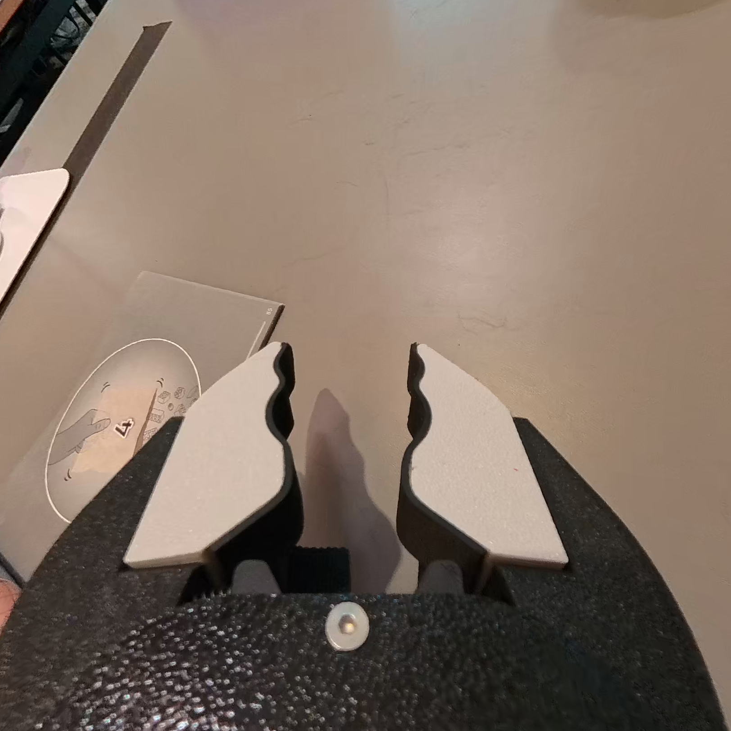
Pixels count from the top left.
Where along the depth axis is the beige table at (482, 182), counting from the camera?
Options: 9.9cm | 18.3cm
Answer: 18.3cm
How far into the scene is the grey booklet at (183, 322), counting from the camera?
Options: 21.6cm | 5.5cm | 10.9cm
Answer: 21.6cm
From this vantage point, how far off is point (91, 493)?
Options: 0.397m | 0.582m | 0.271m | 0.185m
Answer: 0.185m
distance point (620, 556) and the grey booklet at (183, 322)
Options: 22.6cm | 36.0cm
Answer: 22.6cm
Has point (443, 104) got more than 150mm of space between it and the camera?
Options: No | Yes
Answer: Yes
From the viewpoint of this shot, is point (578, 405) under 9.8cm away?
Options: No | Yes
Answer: No
